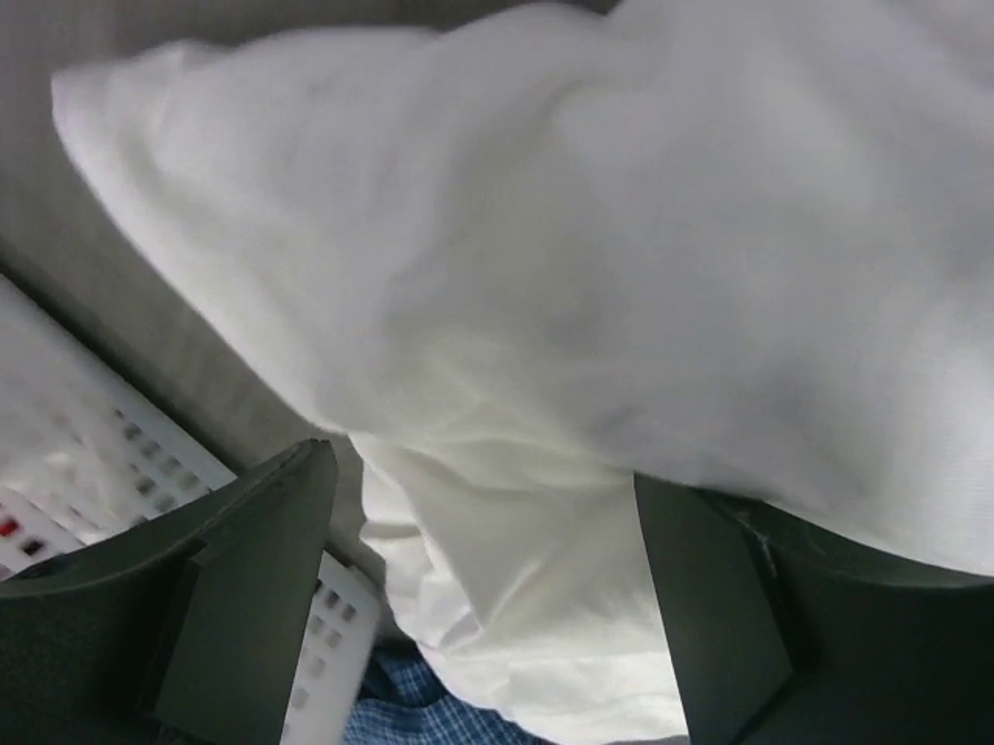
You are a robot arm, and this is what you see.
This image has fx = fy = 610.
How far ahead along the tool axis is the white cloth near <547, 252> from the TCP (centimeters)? The white cloth near <547, 252> is 1.0 cm ahead.
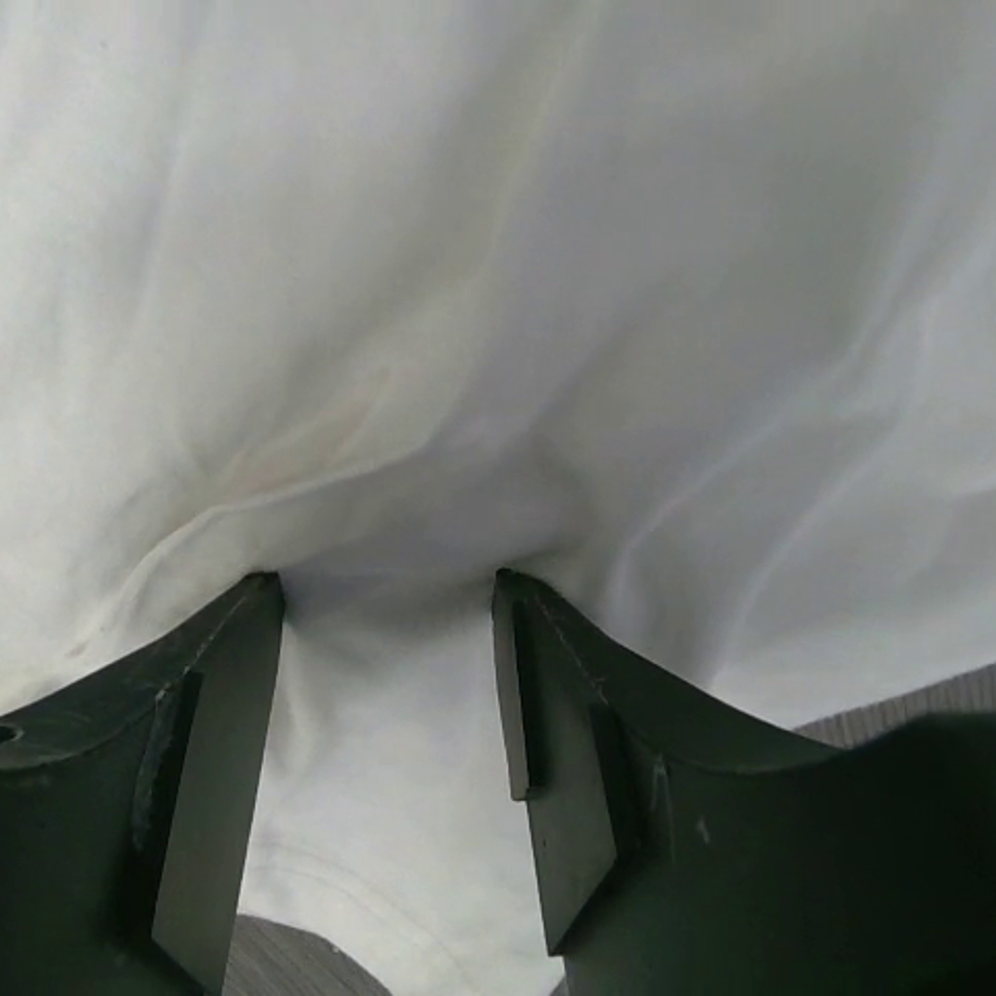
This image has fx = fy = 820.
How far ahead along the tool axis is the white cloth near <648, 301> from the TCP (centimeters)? The white cloth near <648, 301> is 2.7 cm ahead.
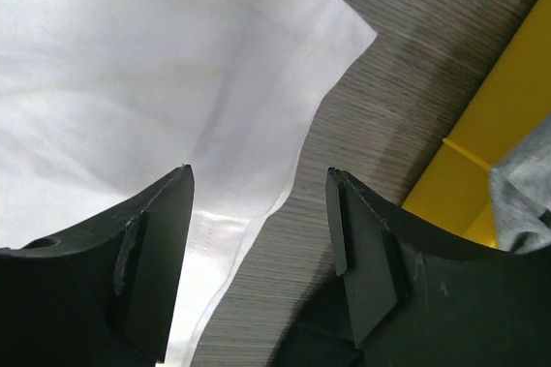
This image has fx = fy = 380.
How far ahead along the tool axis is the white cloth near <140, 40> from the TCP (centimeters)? The white cloth near <140, 40> is 3.3 cm ahead.
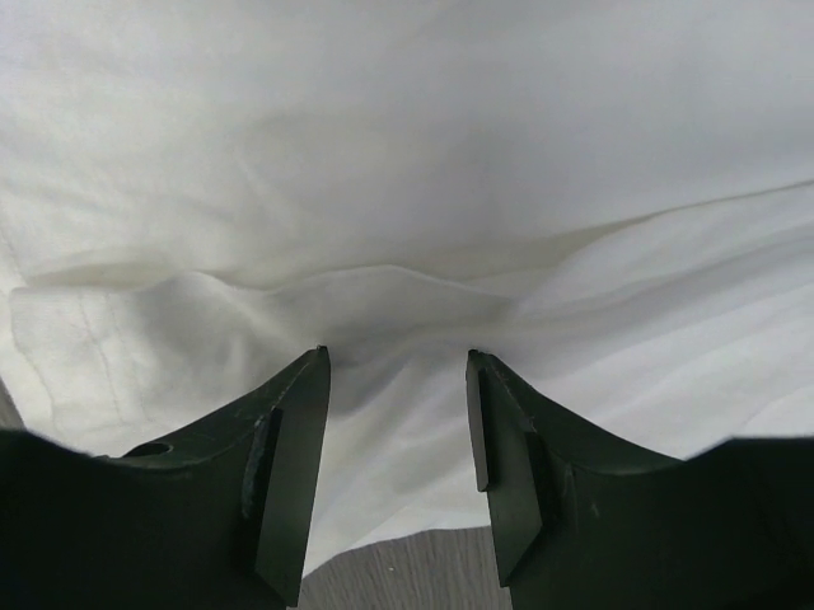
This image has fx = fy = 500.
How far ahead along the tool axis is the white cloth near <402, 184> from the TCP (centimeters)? The white cloth near <402, 184> is 3.3 cm ahead.
